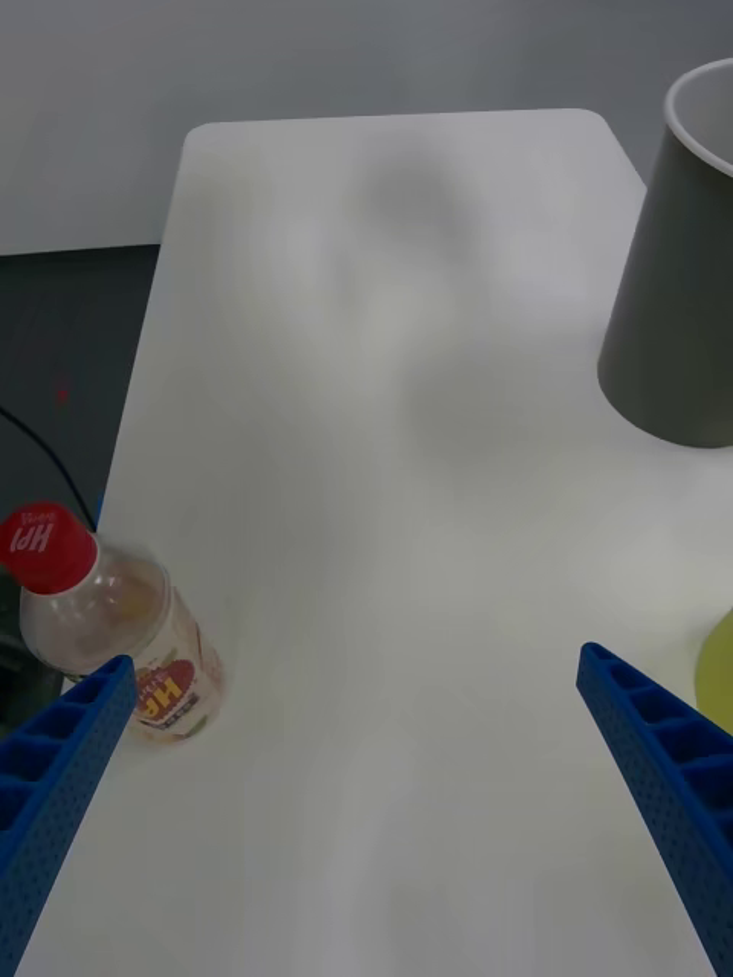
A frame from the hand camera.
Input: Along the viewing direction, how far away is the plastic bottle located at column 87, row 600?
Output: 252 mm
